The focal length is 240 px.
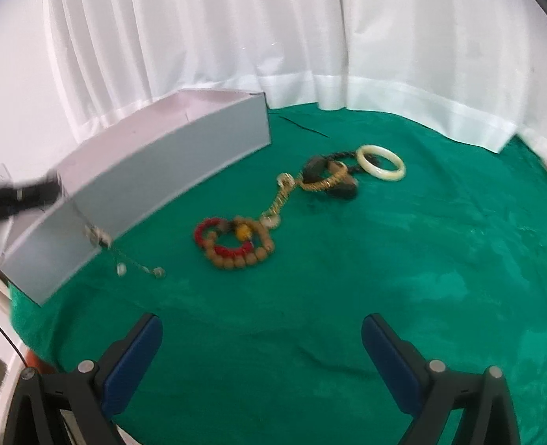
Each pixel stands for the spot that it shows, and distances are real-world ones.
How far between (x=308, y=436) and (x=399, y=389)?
107mm

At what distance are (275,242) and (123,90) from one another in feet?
3.07

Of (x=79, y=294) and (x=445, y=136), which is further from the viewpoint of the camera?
(x=445, y=136)

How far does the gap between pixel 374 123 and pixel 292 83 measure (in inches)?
9.34

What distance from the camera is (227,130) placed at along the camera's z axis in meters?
0.35

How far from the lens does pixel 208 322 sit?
19.3 centimetres

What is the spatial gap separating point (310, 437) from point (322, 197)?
260mm

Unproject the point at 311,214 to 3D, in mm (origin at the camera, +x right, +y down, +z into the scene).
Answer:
(45, -10, 281)

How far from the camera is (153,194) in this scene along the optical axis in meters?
0.31

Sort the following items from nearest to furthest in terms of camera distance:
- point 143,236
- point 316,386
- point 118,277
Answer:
point 316,386, point 118,277, point 143,236

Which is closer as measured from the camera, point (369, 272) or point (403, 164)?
point (369, 272)

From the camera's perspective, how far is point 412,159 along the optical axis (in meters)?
0.35

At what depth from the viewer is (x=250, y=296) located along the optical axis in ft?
0.69

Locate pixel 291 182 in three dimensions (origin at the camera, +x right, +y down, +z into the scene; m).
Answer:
(0.025, -0.055, 0.326)

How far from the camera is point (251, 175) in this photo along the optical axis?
0.36 m

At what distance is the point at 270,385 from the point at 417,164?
36.7 cm

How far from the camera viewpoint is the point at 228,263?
23.4 centimetres

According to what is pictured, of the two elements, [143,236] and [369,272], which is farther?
[143,236]

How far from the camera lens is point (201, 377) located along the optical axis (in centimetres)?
15.6

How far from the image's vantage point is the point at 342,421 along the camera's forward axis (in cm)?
12.2

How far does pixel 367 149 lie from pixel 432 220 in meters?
0.16

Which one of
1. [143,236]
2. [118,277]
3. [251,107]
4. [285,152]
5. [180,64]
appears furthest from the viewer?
[180,64]

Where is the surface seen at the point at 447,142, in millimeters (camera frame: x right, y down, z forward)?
(371, -176, 395)
